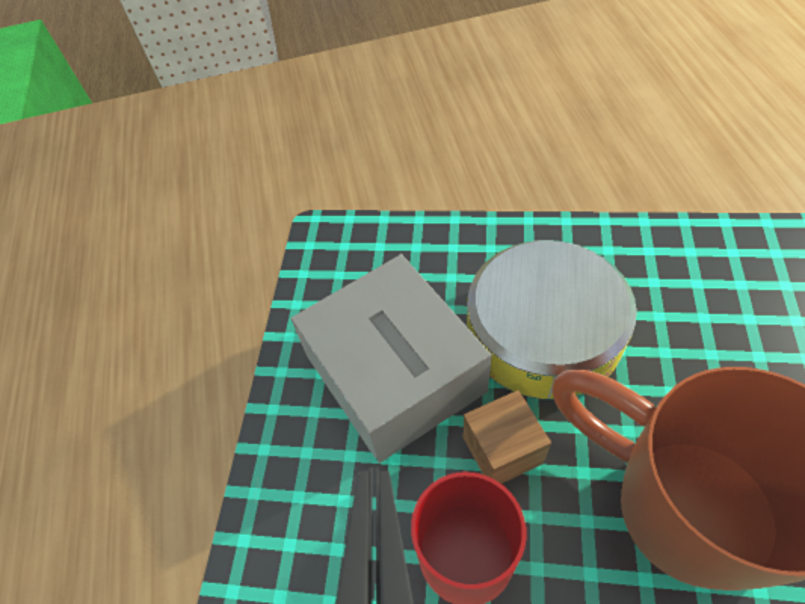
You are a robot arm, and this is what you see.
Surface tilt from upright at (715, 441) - 10°
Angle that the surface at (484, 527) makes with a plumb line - 90°
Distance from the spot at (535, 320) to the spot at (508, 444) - 66 mm
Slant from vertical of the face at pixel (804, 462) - 5°
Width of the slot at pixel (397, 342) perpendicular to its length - 9 mm
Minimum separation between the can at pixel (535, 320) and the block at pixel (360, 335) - 5 mm
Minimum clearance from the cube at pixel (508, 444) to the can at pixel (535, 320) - 11 mm
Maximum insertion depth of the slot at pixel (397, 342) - 3 mm
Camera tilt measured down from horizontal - 55°
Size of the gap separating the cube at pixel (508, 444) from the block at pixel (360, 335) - 13 mm
